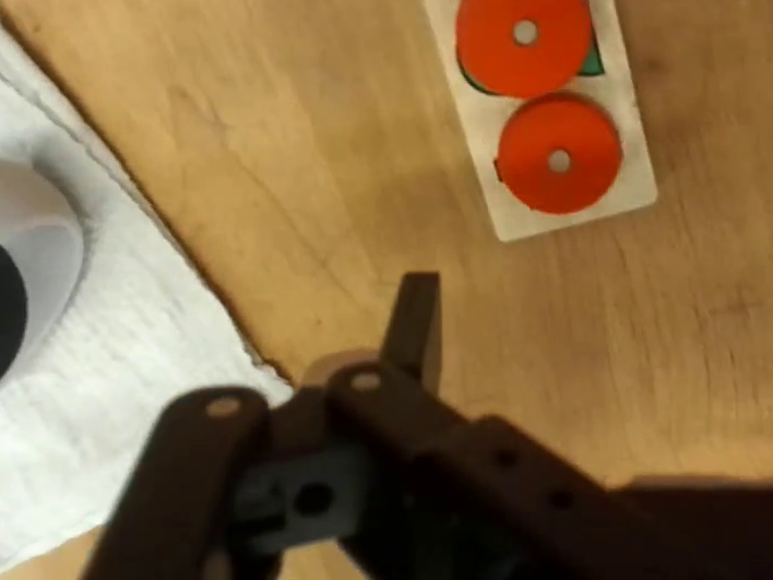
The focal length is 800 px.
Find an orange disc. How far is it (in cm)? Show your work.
Location: (525, 13)
Endpoints: (455, 26), (590, 26)
Span in pixels = 590 - 455 = 135 px
Real span ≈ 3.6 cm
Distance from the camera = focal length * real span / span in pixels = 800 * 3.6 / 135 = 21.3 cm
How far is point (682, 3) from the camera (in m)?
0.244
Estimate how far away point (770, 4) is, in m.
0.245
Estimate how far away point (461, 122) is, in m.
0.255
